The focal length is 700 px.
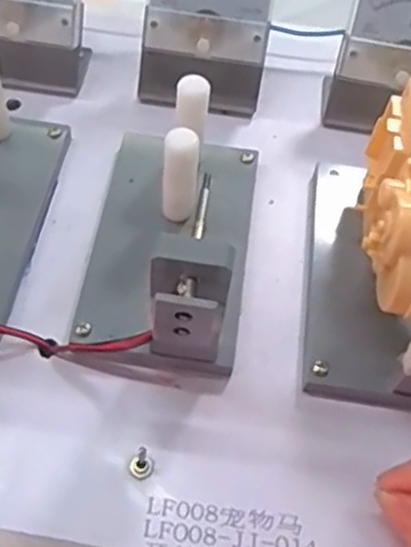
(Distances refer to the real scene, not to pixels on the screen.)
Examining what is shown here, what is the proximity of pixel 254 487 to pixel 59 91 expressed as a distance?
0.731 feet

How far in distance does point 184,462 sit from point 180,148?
0.12 meters

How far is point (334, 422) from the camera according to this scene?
0.29 meters

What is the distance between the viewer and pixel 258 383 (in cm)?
29.6

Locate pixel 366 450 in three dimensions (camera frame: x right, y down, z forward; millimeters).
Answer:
(64, 69, 286)

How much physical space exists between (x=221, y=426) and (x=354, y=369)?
6.0 cm

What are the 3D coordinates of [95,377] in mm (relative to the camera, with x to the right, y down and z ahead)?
(-45, 42, 292)

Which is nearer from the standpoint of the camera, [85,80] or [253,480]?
[253,480]

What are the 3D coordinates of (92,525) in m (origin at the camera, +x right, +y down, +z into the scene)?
(-0.042, 0.091, 0.261)

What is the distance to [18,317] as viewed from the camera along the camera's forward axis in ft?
0.99

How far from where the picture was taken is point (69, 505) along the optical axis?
0.26m

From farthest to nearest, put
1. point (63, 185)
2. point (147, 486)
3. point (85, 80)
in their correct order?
point (85, 80) > point (63, 185) > point (147, 486)

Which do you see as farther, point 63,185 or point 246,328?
point 63,185

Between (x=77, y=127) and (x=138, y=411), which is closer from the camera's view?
(x=138, y=411)

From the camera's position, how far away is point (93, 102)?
0.37 m

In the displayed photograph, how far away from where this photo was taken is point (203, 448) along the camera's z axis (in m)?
0.28

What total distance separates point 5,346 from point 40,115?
13.3 cm

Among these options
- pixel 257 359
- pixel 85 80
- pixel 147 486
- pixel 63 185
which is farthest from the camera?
pixel 85 80

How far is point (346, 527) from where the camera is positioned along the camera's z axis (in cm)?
27.1

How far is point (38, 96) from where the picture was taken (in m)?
0.37

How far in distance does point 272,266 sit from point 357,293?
41 millimetres

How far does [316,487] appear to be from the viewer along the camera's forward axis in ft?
0.91

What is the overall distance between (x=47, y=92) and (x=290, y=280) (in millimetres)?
165
